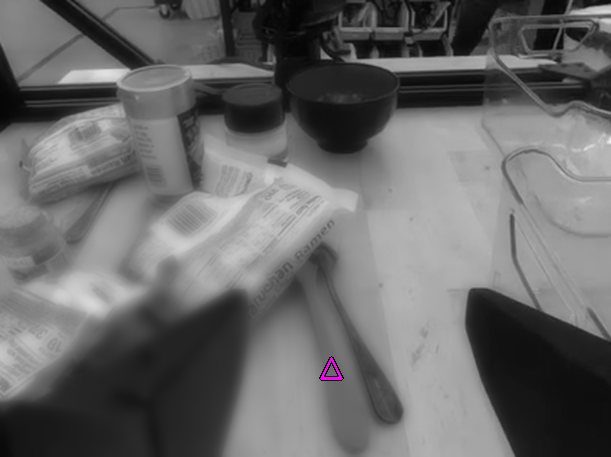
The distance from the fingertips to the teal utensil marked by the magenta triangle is 174 mm.
